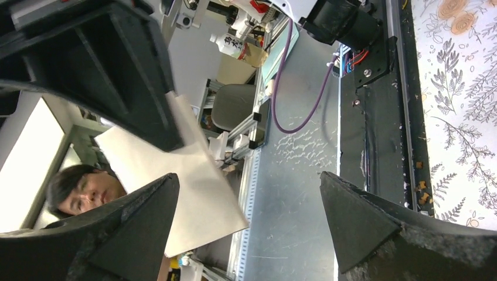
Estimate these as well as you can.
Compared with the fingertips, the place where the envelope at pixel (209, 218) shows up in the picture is lower.
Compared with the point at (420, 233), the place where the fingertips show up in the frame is higher.
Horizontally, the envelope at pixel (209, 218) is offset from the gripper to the left.
